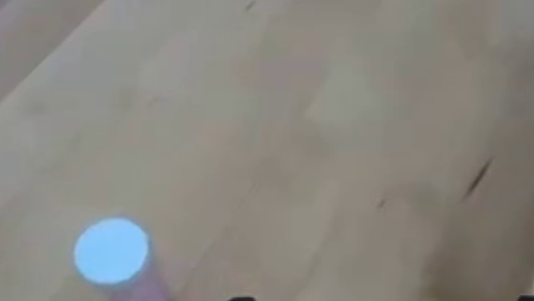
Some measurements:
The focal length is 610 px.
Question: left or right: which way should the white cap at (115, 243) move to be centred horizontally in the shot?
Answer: right

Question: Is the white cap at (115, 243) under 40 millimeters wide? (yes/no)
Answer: Yes

